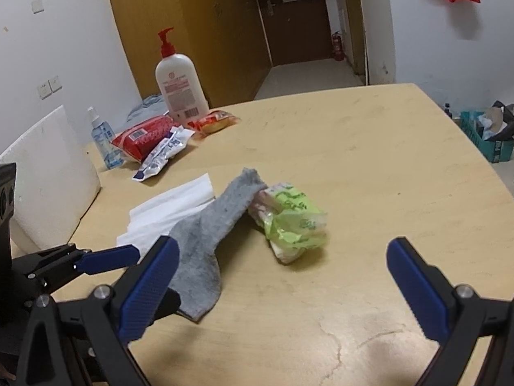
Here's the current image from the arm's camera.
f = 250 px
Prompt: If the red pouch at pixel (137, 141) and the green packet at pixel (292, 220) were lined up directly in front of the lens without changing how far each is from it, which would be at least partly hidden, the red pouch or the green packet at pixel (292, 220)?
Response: the red pouch

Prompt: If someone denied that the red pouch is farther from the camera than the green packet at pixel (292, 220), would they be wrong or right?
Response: wrong

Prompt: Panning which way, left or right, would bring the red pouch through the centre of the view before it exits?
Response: left

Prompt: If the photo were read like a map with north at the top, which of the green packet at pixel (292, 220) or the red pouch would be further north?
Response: the red pouch

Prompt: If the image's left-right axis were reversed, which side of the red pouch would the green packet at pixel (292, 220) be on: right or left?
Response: left

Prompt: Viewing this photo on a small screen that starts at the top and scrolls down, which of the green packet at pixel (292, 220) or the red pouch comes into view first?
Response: the red pouch

